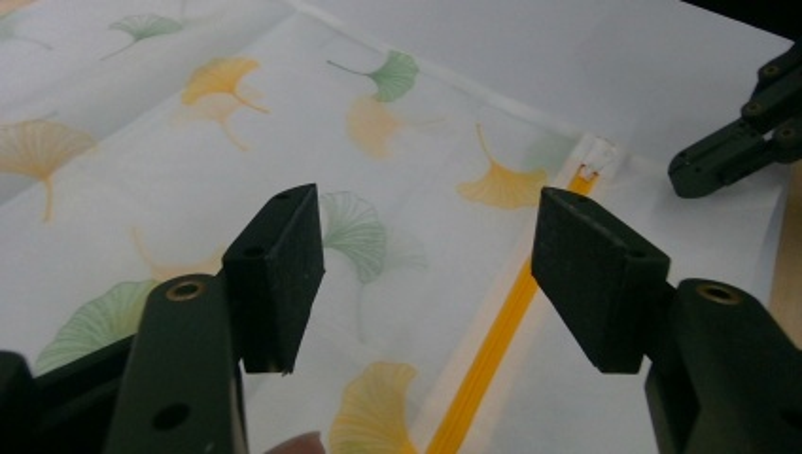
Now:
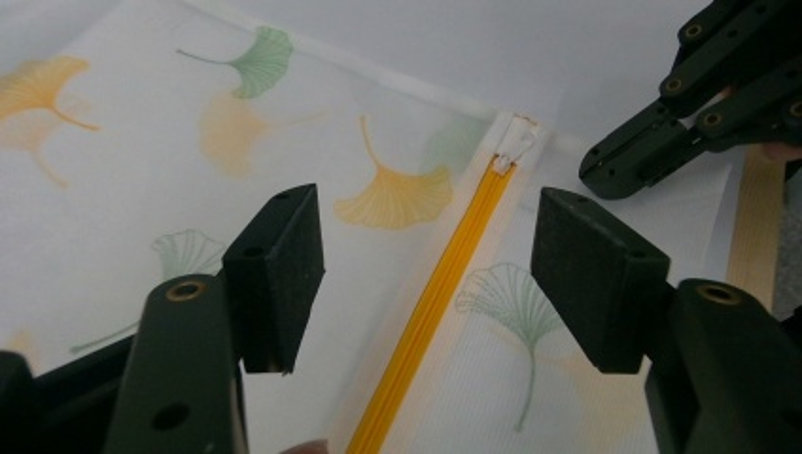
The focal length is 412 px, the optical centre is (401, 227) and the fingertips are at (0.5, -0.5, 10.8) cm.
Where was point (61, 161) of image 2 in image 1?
[242, 132]
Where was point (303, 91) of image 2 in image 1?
[427, 101]
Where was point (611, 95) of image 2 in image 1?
[676, 129]
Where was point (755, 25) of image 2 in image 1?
out of view
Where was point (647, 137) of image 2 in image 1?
[730, 144]
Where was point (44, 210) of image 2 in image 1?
[232, 166]
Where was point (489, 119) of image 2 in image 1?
[576, 138]
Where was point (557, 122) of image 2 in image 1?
[630, 145]
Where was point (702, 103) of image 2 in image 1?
[777, 123]
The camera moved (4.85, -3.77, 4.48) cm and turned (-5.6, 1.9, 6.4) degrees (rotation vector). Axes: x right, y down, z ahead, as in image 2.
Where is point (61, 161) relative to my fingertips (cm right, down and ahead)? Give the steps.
Same point in image 1: (242, 132)
Lens distortion: small
Without the rotation = (242, 132) rotated by (5.6, -1.9, -6.4) degrees = (209, 107)
Disparity in x = 209 - 61 = 148 px
Pixels from centre = 209 - 401 = -192 px
Depth = (focal length * move right - pixels from centre * move ahead) / disparity = (412 * 4.85 - (-192) * 4.48) / 148 = (1998.2 - (-860.16)) / 148 = 2858.36 / 148 = 19.3 cm
Right of the camera ≈ -16.1 cm
Down from the camera ≈ -3.1 cm
Offset = (right, down, depth) - fingertips = (-16.1, -3.1, 19.3) - (0.5, -0.5, 10.8) = (-16.6, -2.6, 8.5) cm
Between the fingers? no
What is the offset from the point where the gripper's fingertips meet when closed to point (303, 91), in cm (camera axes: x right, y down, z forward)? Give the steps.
Same point in image 1: (427, 101)
Lens distortion: small
Without the rotation = (427, 101) rotated by (5.6, -1.9, -6.4) degrees = (397, 54)
Disparity in x = 397 - 303 = 94 px
Pixels from centre = 397 - 401 = -4 px
Depth = (focal length * move right - pixels from centre * move ahead) / disparity = (412 * 4.85 - (-4) * 4.48) / 94 = (1998.2 - (-17.92)) / 94 = 2016.12 / 94 = 21.4 cm
Right of the camera = (x - centre x) * depth / focal length = (303 - 401) * 21.4 / 412 = -5.1 cm
Down from the camera = (y - centre y) * depth / focal length = (91 - 227) * 21.4 / 412 = -7.1 cm
Offset = (right, down, depth) - fingertips = (-5.1, -7.1, 21.4) - (0.5, -0.5, 10.8) = (-5.6, -6.6, 10.6) cm
Between the fingers? no
